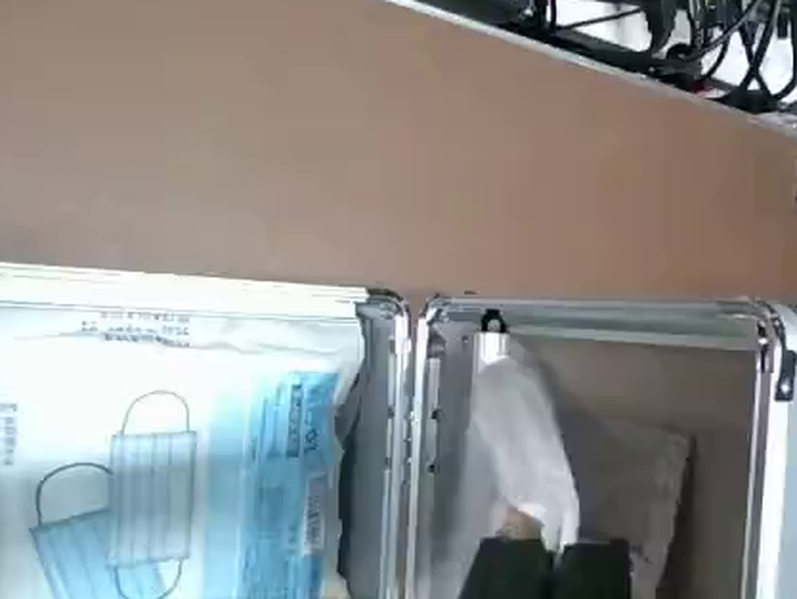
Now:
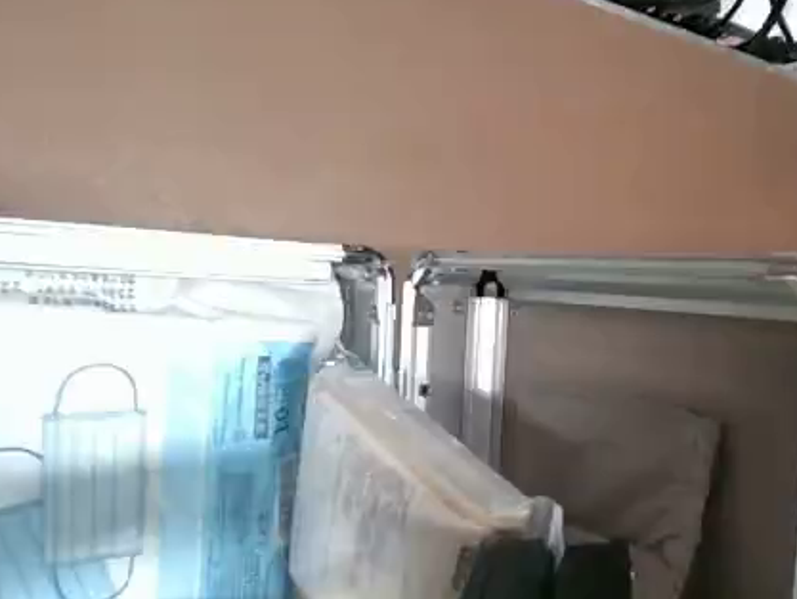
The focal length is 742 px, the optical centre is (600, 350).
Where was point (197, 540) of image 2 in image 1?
[236, 547]
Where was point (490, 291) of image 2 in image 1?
[493, 327]
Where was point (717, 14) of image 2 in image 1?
[700, 71]
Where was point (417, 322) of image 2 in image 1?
[430, 354]
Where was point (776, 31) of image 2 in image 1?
[755, 85]
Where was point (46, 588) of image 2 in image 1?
[109, 587]
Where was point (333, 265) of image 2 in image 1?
[357, 304]
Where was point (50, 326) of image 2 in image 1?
[120, 359]
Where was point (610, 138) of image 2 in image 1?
[602, 186]
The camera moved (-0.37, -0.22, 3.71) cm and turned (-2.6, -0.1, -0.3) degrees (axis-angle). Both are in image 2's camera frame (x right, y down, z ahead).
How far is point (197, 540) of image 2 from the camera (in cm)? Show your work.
Match in image 1: (236, 547)
Lens distortion: small
With the camera's turn undone = (236, 547) rotated by (2.6, 0.1, 0.3) degrees = (241, 509)
Disparity in x = 241 - 197 = 44 px
Pixels from centre = 241 - 600 = -359 px
Depth = (focal length * move right - pixels from centre * move ahead) / disparity = (742 * (-0.37) - (-359) * 3.71) / 44 = (-274.54 - (-1331.89)) / 44 = 1057.35 / 44 = 24.0 cm
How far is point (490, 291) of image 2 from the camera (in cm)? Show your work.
Match in image 1: (493, 327)
Lens distortion: small
With the camera's turn undone = (493, 327) rotated by (2.6, 0.1, 0.3) degrees = (494, 293)
Disparity in x = 494 - 490 = 4 px, too small to triangulate
Estimated depth ~ 26.8 cm
